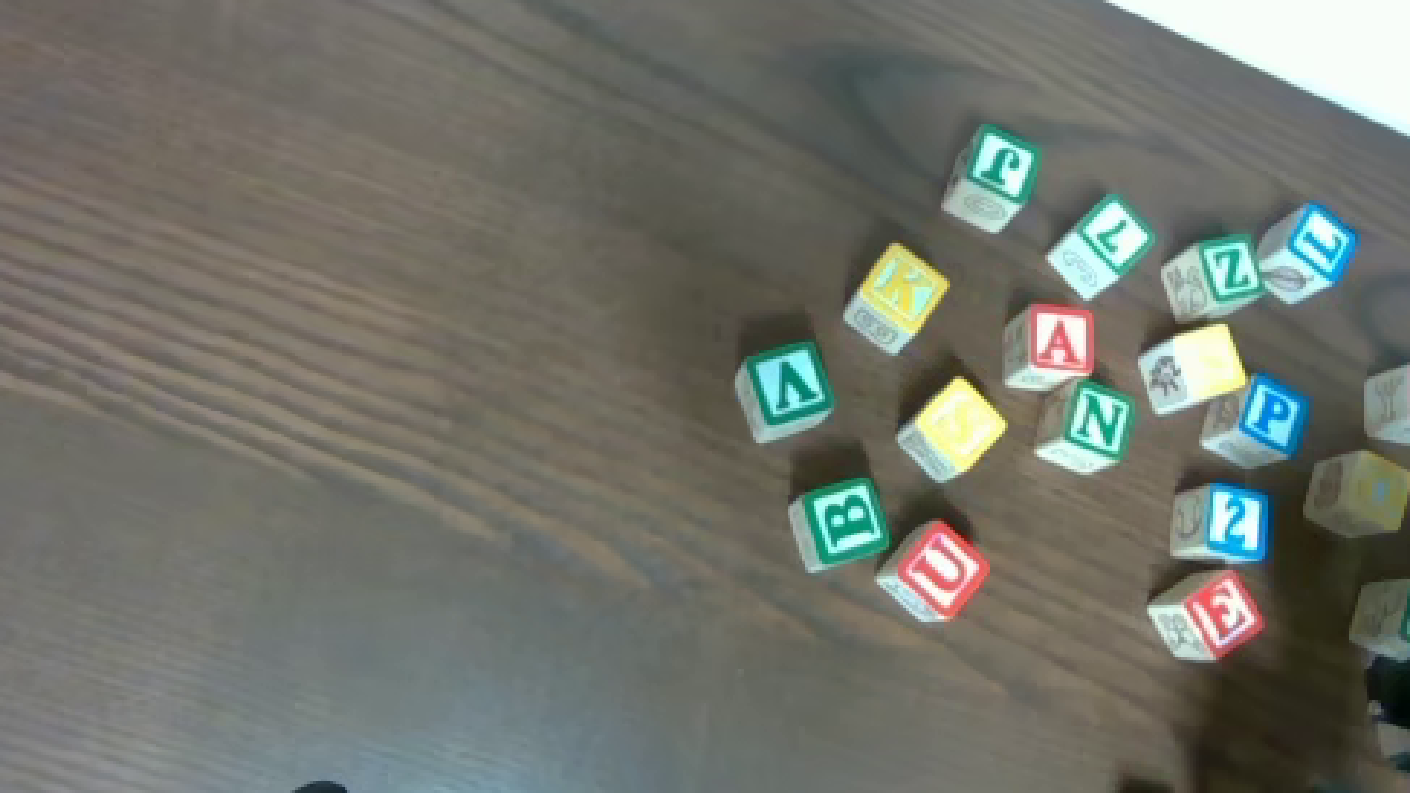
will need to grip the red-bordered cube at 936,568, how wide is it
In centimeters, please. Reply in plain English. For the red-bordered cube at 936,568, the width is 3.5 centimeters.
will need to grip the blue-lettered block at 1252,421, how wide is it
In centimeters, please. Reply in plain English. For the blue-lettered block at 1252,421, the width is 3.9 centimeters.
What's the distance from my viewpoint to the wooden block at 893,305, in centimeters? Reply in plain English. The wooden block at 893,305 lies at roughly 39.4 centimeters from the camera.
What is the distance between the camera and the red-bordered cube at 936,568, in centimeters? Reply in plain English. Looking through the camera, the red-bordered cube at 936,568 is about 38.0 centimeters away.
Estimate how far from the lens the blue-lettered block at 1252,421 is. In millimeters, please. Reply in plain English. Seen from the camera, the blue-lettered block at 1252,421 lies at a depth of 421 millimeters.
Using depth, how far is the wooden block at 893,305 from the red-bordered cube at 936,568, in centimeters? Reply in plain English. The actual distance between the wooden block at 893,305 and the red-bordered cube at 936,568 is close to 11.1 centimeters.
